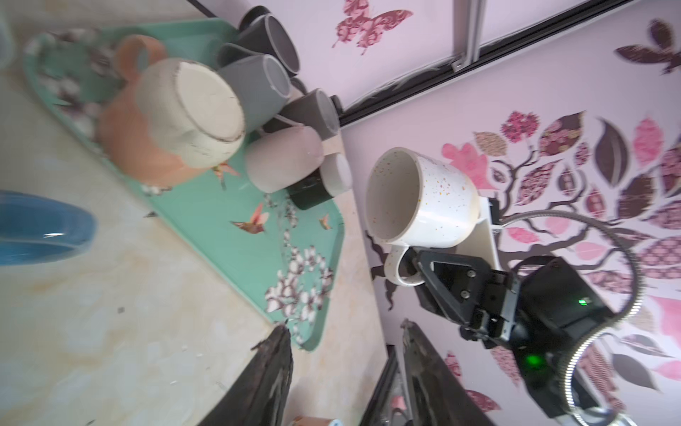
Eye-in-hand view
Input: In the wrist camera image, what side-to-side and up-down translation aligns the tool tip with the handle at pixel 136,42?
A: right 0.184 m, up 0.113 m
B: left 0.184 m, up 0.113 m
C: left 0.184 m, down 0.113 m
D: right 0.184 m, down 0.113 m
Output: B
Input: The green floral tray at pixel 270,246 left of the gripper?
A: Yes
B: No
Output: A
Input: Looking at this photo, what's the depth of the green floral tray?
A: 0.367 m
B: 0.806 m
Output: A
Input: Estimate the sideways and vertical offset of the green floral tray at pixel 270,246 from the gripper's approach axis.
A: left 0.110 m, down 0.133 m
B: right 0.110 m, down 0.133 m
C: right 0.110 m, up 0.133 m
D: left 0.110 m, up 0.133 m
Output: A
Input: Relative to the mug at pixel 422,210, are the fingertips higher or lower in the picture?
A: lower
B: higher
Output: A
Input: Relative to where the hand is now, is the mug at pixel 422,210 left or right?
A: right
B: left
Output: A
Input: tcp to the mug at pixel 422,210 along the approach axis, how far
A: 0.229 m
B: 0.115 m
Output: B
